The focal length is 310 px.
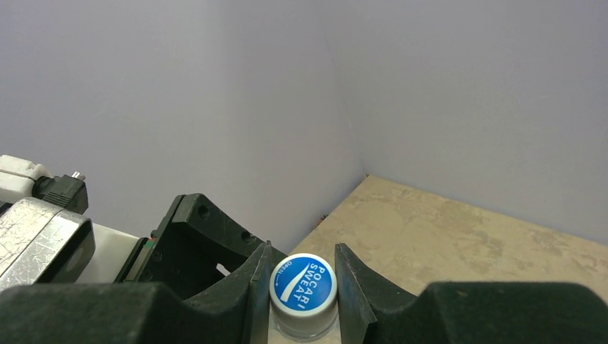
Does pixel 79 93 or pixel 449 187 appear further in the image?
pixel 449 187

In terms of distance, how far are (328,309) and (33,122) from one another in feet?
1.993

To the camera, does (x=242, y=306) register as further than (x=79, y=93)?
No

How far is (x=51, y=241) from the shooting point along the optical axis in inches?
4.29

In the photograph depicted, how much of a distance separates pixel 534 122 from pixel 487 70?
0.127 metres

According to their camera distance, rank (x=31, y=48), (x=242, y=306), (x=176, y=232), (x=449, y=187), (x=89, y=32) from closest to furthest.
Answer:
(x=242, y=306), (x=176, y=232), (x=31, y=48), (x=89, y=32), (x=449, y=187)

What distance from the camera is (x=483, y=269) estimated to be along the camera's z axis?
645mm

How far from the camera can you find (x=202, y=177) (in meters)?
0.697

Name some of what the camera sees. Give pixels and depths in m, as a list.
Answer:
- blue cap (302,287): 0.121 m

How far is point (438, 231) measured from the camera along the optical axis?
761 millimetres

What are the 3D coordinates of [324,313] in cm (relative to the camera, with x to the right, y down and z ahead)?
(0.6, 5.2, 11.7)

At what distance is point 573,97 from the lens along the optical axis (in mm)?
499

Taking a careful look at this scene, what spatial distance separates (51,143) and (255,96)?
396mm

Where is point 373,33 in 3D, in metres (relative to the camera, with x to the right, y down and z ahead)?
(0.146, -0.322, 0.701)

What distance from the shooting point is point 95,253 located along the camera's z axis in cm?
14.7

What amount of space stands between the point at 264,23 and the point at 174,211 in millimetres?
635

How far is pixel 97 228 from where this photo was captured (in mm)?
152

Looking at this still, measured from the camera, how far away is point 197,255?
7.40 inches
